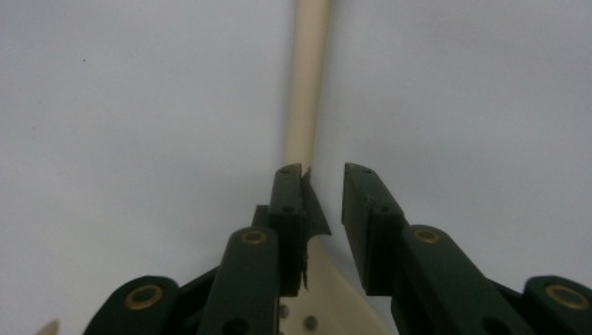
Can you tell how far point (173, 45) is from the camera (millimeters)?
About 151 millimeters

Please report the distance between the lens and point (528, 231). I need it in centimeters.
About 14.2 centimeters

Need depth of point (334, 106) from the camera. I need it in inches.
About 5.8 inches

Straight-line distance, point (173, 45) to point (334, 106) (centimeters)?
About 8.6 centimeters

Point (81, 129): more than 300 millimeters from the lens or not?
Nope

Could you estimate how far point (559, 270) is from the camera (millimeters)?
About 142 millimeters

